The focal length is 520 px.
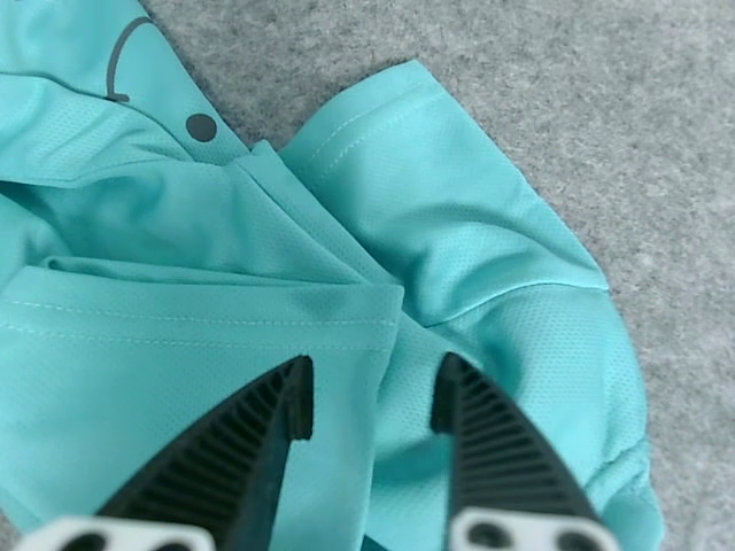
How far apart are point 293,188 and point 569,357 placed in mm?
91

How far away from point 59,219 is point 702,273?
201 mm

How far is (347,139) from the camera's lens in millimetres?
162

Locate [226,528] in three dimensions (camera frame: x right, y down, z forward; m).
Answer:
(-0.023, 0.039, 0.079)

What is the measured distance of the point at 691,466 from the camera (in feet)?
0.516

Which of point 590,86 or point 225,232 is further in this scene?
point 590,86

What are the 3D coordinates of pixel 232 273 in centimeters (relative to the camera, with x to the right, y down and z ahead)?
(-4.0, -0.1, 14.6)

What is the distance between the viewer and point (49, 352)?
0.136 meters

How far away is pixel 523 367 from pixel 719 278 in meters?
0.081

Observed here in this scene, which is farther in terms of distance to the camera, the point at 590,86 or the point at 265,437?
the point at 590,86

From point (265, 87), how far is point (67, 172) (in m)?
0.068

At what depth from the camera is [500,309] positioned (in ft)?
0.472

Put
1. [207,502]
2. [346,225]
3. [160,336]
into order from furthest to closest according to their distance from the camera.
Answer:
[346,225] → [160,336] → [207,502]

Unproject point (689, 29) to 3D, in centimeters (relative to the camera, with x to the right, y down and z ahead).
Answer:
(11.1, -8.7, 18.3)

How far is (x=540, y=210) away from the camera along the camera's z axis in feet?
0.545

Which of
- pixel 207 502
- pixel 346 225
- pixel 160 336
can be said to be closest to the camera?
pixel 207 502

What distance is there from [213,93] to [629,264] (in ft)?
0.492

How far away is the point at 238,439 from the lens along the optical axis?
0.313ft

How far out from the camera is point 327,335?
5.27 inches

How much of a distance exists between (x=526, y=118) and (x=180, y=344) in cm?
13.1

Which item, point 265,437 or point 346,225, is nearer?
point 265,437

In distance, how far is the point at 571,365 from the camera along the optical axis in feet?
0.453

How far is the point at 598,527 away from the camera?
0.076 meters
